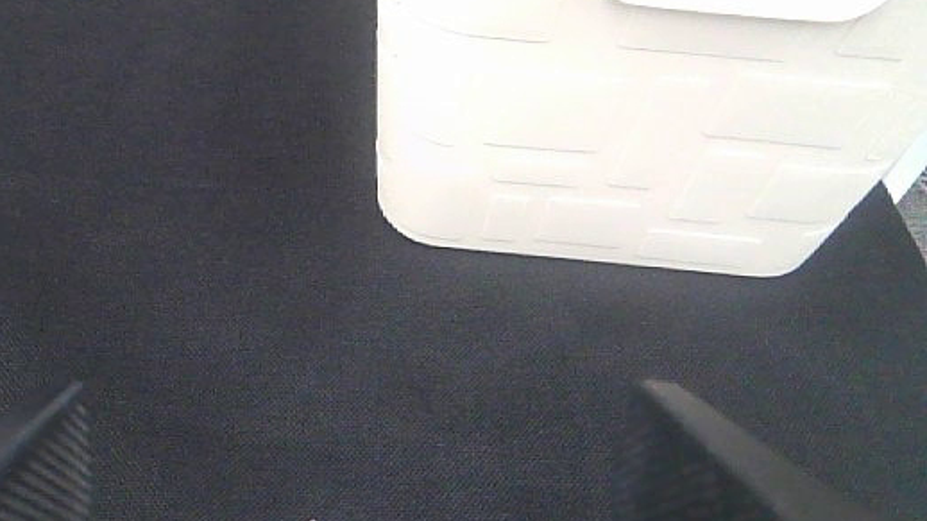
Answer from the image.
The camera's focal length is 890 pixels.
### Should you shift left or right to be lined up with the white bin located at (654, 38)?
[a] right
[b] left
[a]

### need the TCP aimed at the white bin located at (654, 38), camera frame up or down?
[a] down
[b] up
[b]

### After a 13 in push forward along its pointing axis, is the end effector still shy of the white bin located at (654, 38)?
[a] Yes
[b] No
[b]

